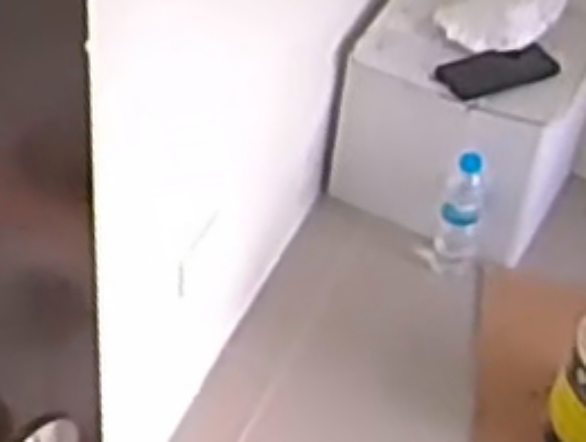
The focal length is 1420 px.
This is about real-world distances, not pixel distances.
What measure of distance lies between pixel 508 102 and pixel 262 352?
0.477 meters

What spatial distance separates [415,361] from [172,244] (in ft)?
1.217

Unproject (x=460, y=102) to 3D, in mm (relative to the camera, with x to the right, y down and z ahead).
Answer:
(220, -156, 1903)

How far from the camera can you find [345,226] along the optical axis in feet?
6.897

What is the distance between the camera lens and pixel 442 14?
2077 millimetres

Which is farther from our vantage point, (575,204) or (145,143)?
(575,204)

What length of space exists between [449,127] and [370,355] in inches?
12.96

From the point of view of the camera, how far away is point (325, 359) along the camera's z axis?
6.520 ft

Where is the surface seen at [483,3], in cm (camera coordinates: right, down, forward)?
(26.8, -30.8, 205.7)

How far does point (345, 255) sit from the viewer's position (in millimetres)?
2064

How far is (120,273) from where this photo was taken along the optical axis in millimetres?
1945

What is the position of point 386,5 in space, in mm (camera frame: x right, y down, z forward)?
(132, -306, 2051)

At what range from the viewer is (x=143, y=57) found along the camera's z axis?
1856mm

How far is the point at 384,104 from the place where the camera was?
199.0cm

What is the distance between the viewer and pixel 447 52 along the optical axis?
1958 millimetres

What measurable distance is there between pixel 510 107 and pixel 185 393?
1.919 ft

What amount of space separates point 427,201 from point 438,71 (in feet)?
0.659

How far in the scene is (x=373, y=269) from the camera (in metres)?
2.046

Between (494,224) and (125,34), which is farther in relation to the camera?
(494,224)

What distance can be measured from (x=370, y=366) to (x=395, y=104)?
361 mm
